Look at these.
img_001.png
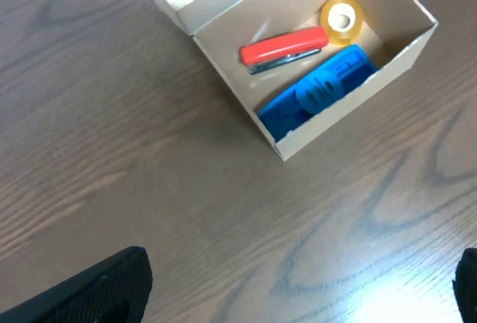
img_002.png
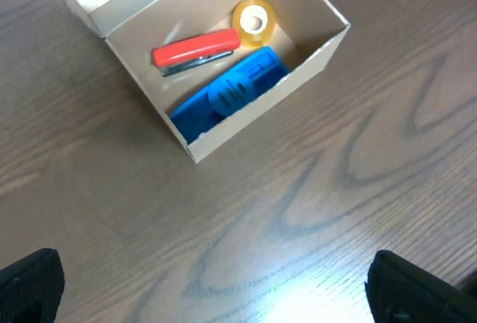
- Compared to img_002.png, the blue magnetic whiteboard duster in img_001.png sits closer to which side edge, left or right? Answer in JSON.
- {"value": "right"}
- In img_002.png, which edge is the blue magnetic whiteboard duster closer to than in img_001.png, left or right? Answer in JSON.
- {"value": "left"}
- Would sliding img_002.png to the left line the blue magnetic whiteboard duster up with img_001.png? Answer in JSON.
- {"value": "no"}
